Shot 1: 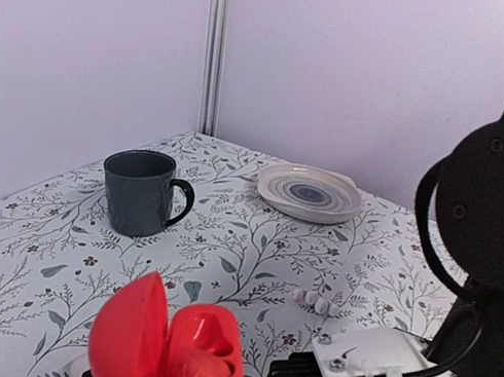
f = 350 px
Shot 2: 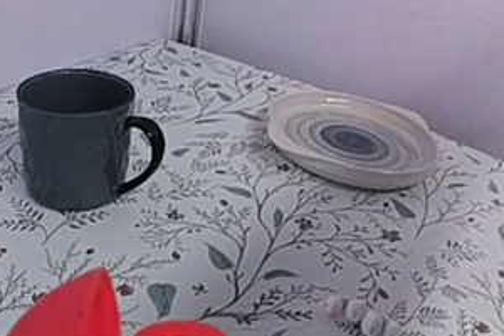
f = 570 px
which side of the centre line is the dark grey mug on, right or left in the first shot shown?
Left.

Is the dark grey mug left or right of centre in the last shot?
Left.

